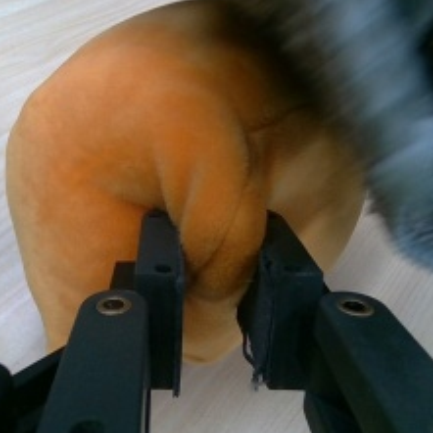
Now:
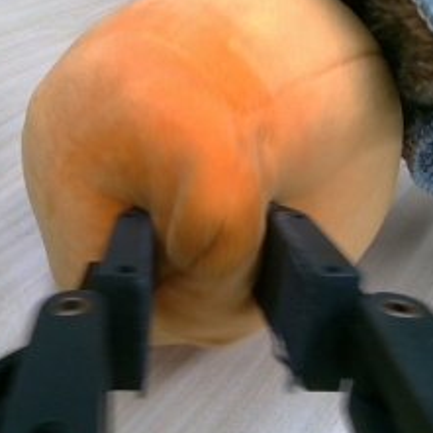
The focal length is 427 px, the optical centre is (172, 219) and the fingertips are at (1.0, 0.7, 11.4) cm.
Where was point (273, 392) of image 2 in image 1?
[221, 409]
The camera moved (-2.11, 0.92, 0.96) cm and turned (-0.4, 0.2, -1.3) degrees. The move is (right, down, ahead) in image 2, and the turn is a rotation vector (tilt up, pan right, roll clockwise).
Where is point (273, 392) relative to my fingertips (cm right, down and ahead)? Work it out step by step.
Match in image 1: (221, 409)
Lens distortion: small
With the camera's turn undone = (221, 409) rotated by (0.4, -0.2, 1.3) degrees = (215, 406)
Disparity in x = 215 − 273 = -58 px
Pixels from centre = 215 − 172 = 43 px
Depth = (focal length × move right − pixels from centre × move ahead) ÷ disparity = (427 × (-2.11) − 43 × 0.96) ÷ (-58) = (-900.97 − 41.28) ÷ (-58) = -942.25 ÷ (-58) = 16.2 cm
Right of the camera = (x − centre x) × depth ÷ focal length = (273 − 172) × 16.2 ÷ 427 = 3.8 cm
Down from the camera = (y − centre y) × depth ÷ focal length = (392 − 219) × 16.2 ÷ 427 = 6.6 cm
From the fingertips = (right, down, depth) − fingertips = (3.8, 6.6, 16.2) − (1.0, 0.7, 11.4) = (2.8, 5.9, 4.8) cm
Between the fingers? no
